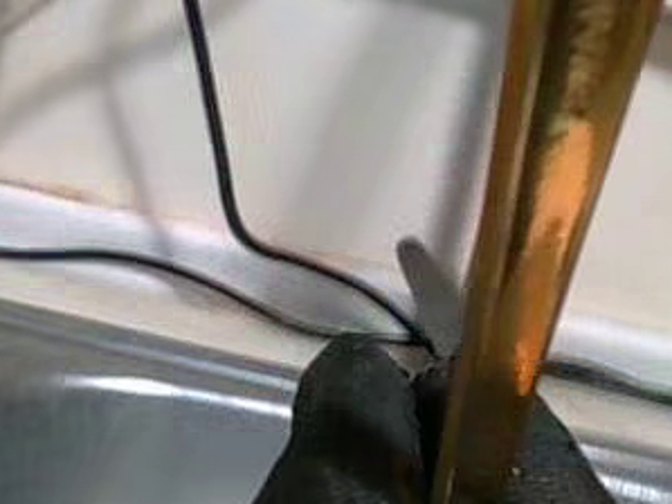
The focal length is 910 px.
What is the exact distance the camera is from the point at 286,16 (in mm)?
464

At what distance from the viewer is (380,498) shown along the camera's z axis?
6.5 centimetres

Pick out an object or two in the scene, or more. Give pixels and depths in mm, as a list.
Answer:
- golden utensil (567, 120): 57 mm

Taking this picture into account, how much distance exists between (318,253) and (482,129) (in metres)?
0.11

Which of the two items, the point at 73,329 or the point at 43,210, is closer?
the point at 73,329

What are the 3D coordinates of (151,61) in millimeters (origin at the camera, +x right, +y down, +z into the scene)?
(-97, -98, 479)

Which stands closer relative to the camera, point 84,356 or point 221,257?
point 84,356

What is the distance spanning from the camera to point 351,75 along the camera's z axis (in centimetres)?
47.3

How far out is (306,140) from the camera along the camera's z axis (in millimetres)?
486

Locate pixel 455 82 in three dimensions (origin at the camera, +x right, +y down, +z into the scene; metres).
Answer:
(0.061, -0.087, 0.471)

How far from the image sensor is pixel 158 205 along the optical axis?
0.51 meters

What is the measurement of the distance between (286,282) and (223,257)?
0.124ft

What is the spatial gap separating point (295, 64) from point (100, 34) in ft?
0.34

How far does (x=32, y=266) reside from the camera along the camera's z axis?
0.48 m

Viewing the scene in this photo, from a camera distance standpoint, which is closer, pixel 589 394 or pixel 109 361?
pixel 109 361

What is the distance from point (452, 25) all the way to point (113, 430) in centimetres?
25.8

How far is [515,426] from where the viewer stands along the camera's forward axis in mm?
64

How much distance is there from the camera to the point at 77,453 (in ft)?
1.32
